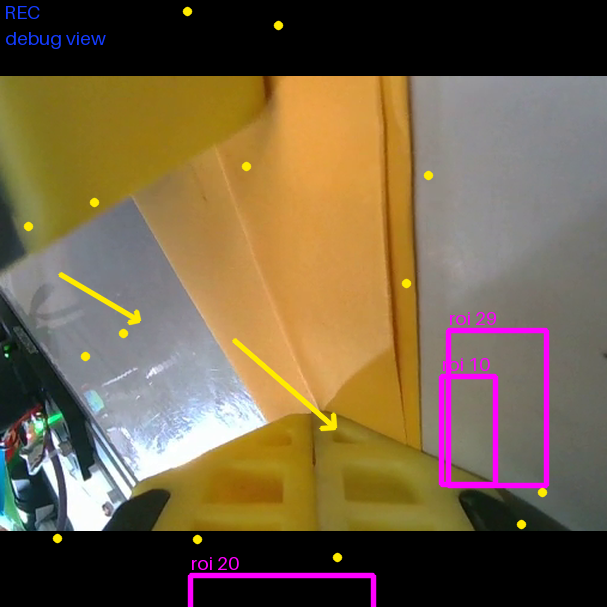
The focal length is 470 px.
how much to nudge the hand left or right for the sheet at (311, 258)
Left by 0.001 meters

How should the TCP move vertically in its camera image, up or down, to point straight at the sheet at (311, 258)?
Up

